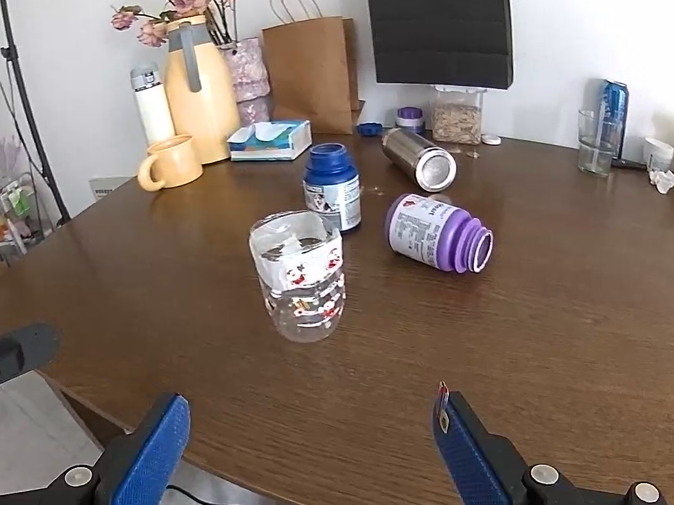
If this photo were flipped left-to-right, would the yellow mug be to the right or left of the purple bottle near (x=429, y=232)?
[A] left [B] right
[B] right
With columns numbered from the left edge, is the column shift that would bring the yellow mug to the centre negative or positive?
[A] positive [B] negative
[A] positive
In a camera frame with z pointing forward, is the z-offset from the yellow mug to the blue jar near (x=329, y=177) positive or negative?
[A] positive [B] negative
[B] negative
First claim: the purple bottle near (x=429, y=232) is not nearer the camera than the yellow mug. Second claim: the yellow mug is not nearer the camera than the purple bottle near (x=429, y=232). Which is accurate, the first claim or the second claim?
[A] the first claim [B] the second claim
[B] the second claim
